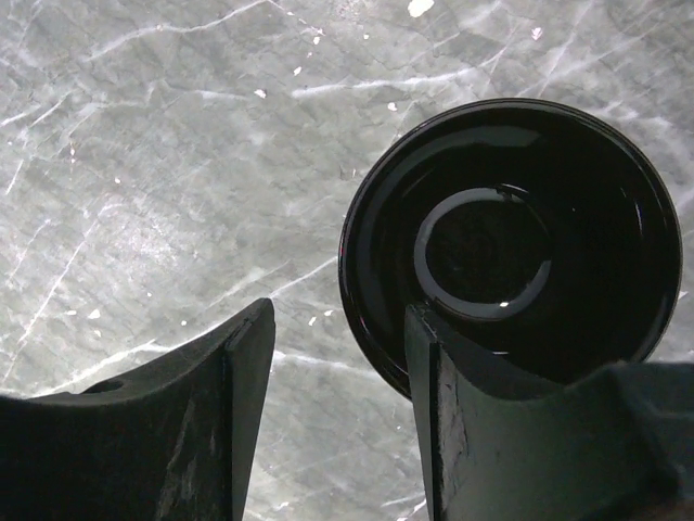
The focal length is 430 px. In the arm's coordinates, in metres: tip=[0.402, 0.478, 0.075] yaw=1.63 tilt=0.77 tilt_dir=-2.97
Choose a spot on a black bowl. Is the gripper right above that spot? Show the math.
Black bowl: at (516, 216)
Going straight down, the gripper lands at: (346, 305)
Error right in the image ≈ 0.067 m
Error up in the image ≈ 0.030 m
Image right, in the arm's axes = (cos(yaw), sin(yaw)) = (cos(1.63), sin(1.63)) = (-0.059, 0.998)
Image up, in the arm's axes = (-sin(yaw), cos(yaw)) = (-0.998, -0.059)
Move = error right · image right + error up · image up = 0.067 · (-0.059, 0.998) + 0.030 · (-0.998, -0.059) = (-0.034, 0.065) m
Target = tip + move = (0.402, 0.478) + (-0.034, 0.065) = (0.368, 0.543) m
Distance to move = √((-0.034)² + 0.065²) = 0.073 m
Lined up (within 0.02 m)? 0.073 ≥ 0.02, so no
